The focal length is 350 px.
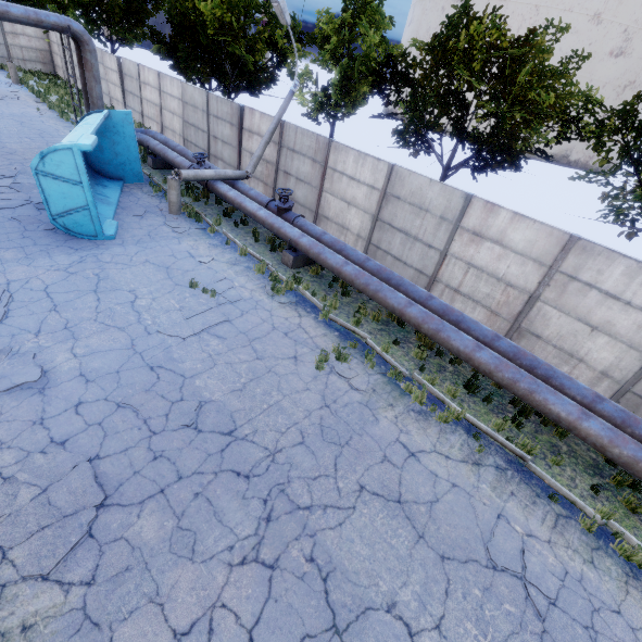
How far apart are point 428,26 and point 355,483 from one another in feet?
289

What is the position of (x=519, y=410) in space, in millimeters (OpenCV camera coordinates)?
(4858, 2184, 8537)

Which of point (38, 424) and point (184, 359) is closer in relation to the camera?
point (38, 424)

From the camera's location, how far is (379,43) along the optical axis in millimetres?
17764

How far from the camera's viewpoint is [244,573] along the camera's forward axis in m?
4.82

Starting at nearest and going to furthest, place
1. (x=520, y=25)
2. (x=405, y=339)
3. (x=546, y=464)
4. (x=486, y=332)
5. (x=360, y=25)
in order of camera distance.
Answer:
1. (x=546, y=464)
2. (x=486, y=332)
3. (x=405, y=339)
4. (x=360, y=25)
5. (x=520, y=25)

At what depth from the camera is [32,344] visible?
7225 millimetres

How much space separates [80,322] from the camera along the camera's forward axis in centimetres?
805

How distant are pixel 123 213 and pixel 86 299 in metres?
5.73

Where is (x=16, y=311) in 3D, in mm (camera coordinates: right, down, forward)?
(-6985, -219, 7904)

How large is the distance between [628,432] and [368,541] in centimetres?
606

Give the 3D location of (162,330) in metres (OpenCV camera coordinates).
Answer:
(-3.82, 0.24, 8.32)

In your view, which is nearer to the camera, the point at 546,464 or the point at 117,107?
the point at 546,464

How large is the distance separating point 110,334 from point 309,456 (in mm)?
5338

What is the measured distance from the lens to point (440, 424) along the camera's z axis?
25.5 ft

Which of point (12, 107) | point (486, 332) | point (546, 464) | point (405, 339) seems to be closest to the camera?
point (546, 464)

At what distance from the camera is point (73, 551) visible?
4612 millimetres

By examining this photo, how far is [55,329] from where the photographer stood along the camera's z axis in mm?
7702

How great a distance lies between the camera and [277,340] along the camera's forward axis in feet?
29.4

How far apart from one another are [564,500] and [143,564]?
24.7ft

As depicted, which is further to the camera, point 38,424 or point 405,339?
point 405,339

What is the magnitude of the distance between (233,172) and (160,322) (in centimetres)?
852

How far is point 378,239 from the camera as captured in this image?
42.2 ft
